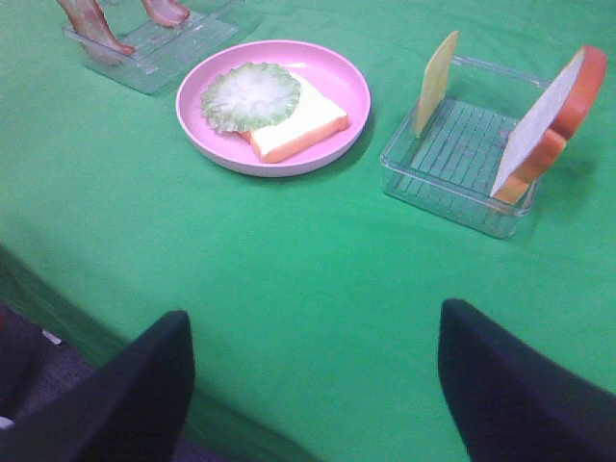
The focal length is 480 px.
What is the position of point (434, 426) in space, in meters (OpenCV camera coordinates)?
(0.087, 0.147, 0.333)

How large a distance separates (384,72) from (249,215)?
26.6 centimetres

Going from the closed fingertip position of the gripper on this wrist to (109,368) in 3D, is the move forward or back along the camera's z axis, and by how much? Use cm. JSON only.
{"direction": "back", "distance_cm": 3.1}

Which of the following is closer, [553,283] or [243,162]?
[553,283]

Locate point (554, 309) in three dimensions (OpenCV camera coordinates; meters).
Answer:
(0.198, 0.077, 0.390)

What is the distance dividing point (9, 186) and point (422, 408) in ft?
1.395

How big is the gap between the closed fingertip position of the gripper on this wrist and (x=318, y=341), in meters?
0.260

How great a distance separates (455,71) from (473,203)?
0.725 feet

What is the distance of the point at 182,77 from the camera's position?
22.85 inches

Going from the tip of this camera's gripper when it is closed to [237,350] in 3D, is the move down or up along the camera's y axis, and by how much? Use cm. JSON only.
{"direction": "down", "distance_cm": 7.4}

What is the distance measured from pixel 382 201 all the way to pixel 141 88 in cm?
31.7

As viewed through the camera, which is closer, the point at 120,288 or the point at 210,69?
the point at 120,288

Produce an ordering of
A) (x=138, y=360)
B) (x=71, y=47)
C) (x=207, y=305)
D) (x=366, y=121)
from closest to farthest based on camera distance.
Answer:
1. (x=138, y=360)
2. (x=207, y=305)
3. (x=366, y=121)
4. (x=71, y=47)

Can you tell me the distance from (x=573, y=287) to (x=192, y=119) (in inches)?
15.46

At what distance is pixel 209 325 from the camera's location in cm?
37.9

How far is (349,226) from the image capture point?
44.0cm

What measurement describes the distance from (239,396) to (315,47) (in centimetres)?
39.9

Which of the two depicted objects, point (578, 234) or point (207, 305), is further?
point (578, 234)

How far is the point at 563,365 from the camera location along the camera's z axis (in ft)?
1.186

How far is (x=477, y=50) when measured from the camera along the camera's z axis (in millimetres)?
618

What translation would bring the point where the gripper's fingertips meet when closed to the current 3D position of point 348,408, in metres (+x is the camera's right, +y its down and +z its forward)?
(0.028, 0.106, 0.220)

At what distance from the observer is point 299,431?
33.4 cm

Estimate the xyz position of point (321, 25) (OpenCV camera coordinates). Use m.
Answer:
(0.019, -0.253, 0.652)

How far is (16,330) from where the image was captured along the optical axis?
1.153 m

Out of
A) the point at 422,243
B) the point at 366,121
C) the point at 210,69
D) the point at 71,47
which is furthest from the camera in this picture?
the point at 71,47

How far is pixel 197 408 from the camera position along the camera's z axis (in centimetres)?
38.4

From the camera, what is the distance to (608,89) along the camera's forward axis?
569mm
